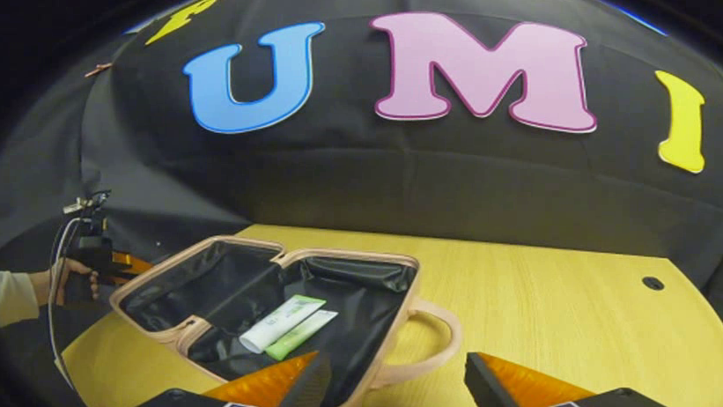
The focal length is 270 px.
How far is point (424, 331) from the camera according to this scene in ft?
0.983

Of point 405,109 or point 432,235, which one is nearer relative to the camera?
point 405,109

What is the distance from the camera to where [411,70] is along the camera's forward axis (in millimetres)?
382

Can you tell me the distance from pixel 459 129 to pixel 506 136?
83mm

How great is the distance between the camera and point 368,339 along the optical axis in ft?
0.946

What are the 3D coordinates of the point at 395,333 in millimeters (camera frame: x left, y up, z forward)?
(-35, -155, 251)

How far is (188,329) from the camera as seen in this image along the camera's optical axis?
251mm

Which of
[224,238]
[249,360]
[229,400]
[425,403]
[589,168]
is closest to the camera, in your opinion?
[229,400]

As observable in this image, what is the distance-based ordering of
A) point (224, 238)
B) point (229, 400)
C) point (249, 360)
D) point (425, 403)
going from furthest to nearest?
point (224, 238)
point (249, 360)
point (425, 403)
point (229, 400)

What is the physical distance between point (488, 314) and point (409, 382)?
6.72 inches

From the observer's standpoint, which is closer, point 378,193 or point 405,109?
point 405,109

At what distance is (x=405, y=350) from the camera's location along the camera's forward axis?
275 millimetres

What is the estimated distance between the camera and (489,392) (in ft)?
0.252

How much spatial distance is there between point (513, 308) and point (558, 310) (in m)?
0.084

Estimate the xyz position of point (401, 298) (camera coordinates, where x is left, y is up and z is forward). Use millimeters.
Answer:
(-56, -153, 360)

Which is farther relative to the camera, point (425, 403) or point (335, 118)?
point (335, 118)

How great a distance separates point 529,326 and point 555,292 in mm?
115

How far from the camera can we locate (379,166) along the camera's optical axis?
50.9 centimetres

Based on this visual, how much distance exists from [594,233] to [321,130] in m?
0.618

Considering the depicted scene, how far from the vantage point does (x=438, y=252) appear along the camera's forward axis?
512 millimetres

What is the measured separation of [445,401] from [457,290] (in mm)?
223

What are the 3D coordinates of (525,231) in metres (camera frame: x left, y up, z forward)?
(-0.338, -0.047, 0.478)

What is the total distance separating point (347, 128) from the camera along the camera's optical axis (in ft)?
1.573
